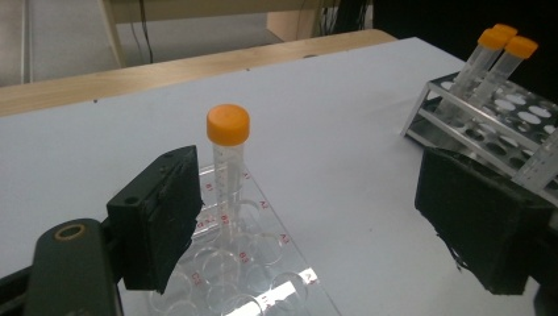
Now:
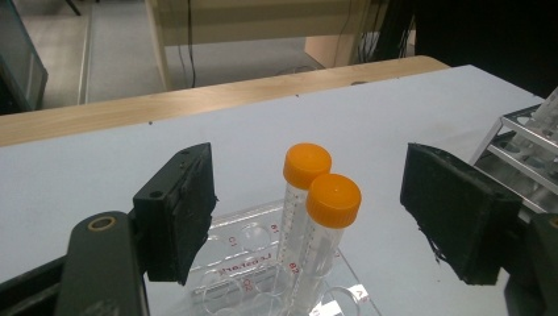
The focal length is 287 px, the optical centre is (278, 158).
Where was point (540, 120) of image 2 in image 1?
[461, 84]
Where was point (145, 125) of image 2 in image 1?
[89, 104]
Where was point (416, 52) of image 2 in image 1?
[373, 26]
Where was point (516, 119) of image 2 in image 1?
[440, 84]
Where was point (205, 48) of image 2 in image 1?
[162, 25]
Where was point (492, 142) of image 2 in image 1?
[423, 107]
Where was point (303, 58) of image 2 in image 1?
[265, 35]
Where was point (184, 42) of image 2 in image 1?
[137, 19]
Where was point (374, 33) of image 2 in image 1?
[334, 8]
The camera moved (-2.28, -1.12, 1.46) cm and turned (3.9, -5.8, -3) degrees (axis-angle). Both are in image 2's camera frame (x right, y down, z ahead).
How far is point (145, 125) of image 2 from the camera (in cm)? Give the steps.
Match in image 1: (89, 104)
Lens distortion: small
Corrected for the turn = (89, 104) rotated by (-3.9, 5.8, 3) degrees = (132, 118)
Shift in x = 132 − 145 = -13 px
Pixels from centre = 132 − 278 = -146 px
Depth = (focal length × move right − pixels from centre × move ahead) ÷ shift = (287 × (-2.28) − (-146) × 1.46) ÷ (-13) = (-654.36 − (-213.16)) ÷ (-13) = -441.2 ÷ (-13) = 33.9 cm
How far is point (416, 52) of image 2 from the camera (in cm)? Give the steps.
Match in image 1: (373, 26)
Lens distortion: small
Corrected for the turn = (373, 26) rotated by (-3.9, 5.8, 3) degrees = (410, 50)
Shift in x = 410 − 416 = -6 px, too small to triangulate
Depth by eye ≈ 142.4 cm
